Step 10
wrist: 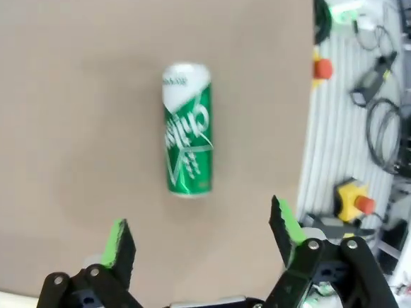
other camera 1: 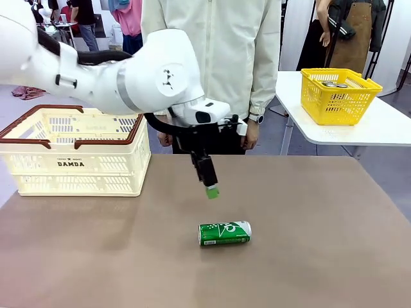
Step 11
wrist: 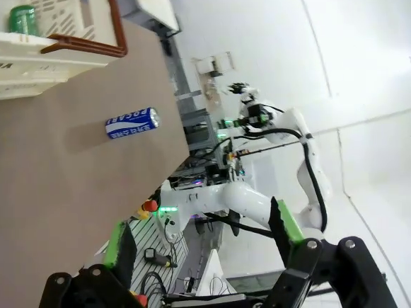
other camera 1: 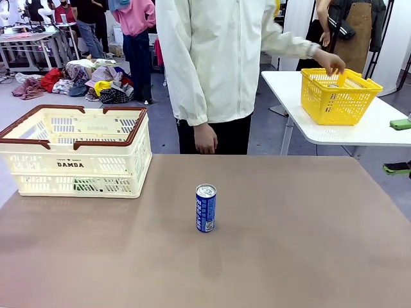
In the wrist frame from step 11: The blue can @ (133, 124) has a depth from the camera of 58.9 centimetres.
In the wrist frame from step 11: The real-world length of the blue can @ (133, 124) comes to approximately 13.9 centimetres.
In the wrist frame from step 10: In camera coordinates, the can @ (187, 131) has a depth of 25.2 centimetres.
